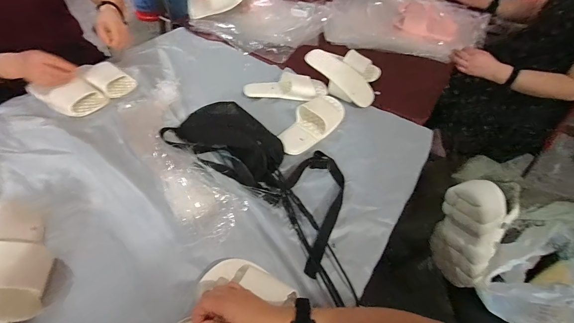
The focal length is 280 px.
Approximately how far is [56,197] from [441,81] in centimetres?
116.0

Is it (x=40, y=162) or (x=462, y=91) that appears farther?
(x=462, y=91)

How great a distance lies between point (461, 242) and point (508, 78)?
1.998ft

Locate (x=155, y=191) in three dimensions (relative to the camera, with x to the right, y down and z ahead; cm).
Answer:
(-27.2, 6.1, 57.5)

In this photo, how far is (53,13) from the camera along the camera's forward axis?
88.6 centimetres

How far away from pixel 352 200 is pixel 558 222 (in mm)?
489

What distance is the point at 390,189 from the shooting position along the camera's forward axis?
2.030ft

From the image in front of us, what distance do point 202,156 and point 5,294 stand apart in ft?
1.232

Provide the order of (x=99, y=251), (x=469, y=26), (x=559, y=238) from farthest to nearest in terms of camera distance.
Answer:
(x=469, y=26) > (x=559, y=238) > (x=99, y=251)

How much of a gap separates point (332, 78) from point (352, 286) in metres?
0.548

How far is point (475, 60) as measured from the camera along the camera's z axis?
900mm

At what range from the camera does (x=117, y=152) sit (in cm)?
63.4

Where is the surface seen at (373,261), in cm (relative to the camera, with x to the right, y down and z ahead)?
(15.8, 18.2, 50.7)

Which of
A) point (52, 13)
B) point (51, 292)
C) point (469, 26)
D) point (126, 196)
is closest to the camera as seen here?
point (51, 292)

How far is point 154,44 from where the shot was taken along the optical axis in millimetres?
964

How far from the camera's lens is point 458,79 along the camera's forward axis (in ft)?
3.286

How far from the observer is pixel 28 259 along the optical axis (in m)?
0.440

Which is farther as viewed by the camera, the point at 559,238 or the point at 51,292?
the point at 559,238

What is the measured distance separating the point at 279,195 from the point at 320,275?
0.564ft

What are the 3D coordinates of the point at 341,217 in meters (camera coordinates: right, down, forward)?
(0.111, 0.113, 0.560)

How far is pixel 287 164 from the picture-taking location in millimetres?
641

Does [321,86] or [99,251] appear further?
[321,86]

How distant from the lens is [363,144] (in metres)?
0.696
